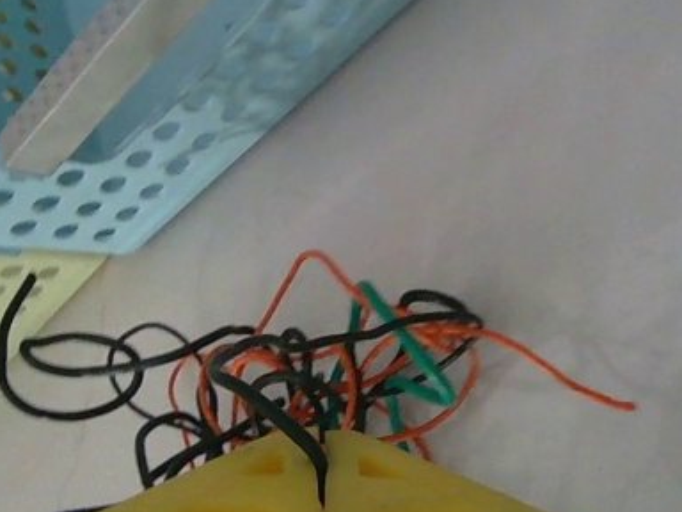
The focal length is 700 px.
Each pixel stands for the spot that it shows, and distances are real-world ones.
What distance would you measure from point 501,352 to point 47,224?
14.9 cm

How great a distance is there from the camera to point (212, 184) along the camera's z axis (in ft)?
0.827

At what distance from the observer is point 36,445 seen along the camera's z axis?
312mm

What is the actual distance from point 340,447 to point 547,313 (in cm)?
9.7

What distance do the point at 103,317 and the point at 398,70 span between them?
0.537 feet

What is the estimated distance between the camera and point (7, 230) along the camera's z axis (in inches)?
8.65

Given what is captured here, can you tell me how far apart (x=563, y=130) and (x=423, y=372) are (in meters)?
0.068

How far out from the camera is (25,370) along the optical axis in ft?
1.061

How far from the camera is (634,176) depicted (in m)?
0.160

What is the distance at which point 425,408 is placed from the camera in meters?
0.188

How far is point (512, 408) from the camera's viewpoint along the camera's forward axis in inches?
6.85

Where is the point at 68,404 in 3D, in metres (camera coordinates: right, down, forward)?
(-0.117, 0.063, 0.298)

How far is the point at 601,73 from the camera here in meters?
0.166

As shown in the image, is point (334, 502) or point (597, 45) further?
point (597, 45)

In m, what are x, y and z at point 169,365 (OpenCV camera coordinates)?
(-0.064, 0.040, 0.259)

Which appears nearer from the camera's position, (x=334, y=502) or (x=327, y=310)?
(x=334, y=502)

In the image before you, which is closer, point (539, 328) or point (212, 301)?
point (539, 328)
